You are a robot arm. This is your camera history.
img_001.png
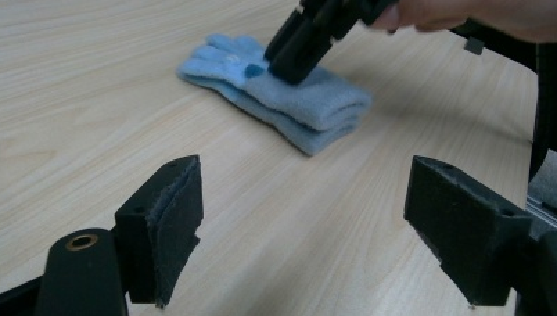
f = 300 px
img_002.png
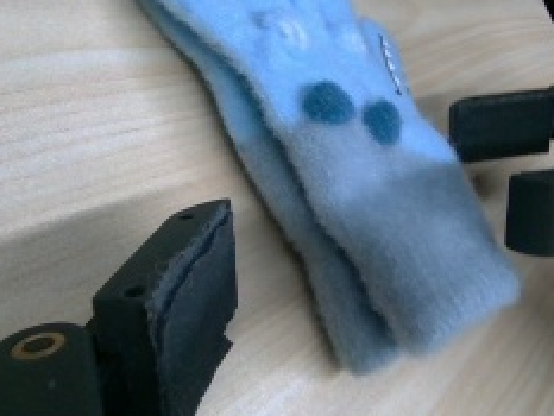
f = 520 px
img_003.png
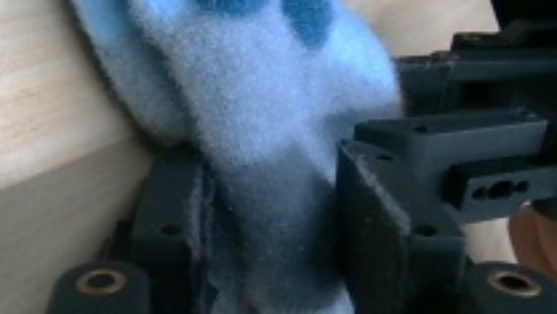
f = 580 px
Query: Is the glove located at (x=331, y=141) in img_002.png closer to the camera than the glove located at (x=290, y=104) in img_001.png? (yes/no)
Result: Yes.
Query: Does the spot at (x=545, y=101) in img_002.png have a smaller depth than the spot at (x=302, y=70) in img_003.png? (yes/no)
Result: No.
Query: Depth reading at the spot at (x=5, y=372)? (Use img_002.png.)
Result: About 6.4 cm.
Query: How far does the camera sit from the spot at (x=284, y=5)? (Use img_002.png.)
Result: About 13.7 cm.
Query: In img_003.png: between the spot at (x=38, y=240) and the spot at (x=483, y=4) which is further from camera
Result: The spot at (x=483, y=4).
